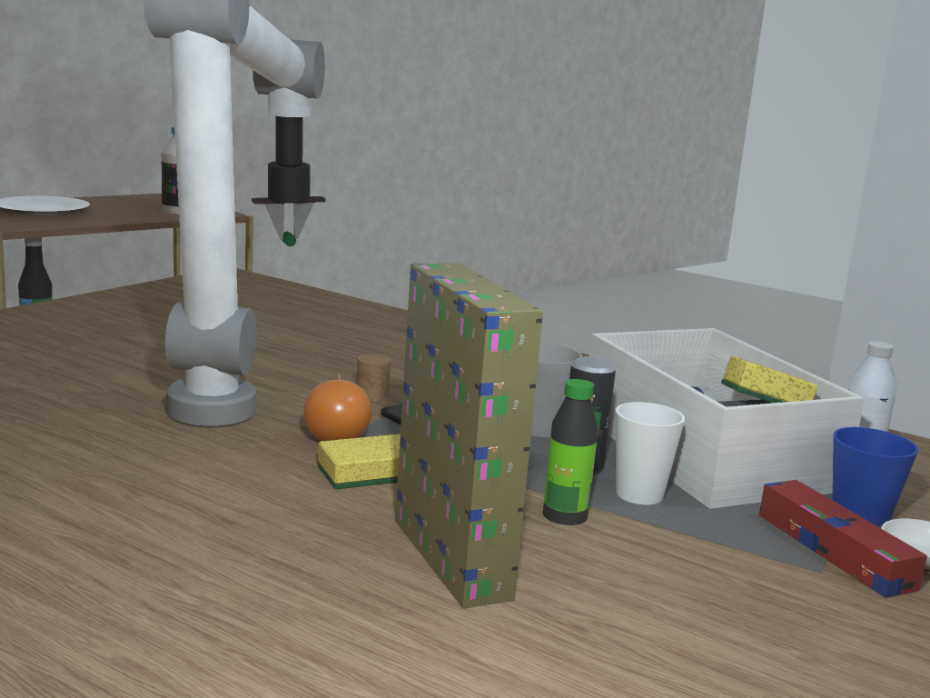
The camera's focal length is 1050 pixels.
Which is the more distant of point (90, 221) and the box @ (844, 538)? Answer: Point (90, 221).
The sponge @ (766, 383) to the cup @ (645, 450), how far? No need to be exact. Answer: Around 19 centimetres.
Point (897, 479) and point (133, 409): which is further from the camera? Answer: Point (133, 409).
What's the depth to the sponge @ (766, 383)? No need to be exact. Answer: Around 124 centimetres.
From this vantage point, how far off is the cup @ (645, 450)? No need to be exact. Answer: Around 117 centimetres.
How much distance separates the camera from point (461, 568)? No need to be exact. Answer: Around 95 centimetres.
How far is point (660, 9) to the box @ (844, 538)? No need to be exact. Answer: Around 466 centimetres.
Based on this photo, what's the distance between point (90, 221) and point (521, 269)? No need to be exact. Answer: Around 322 centimetres.
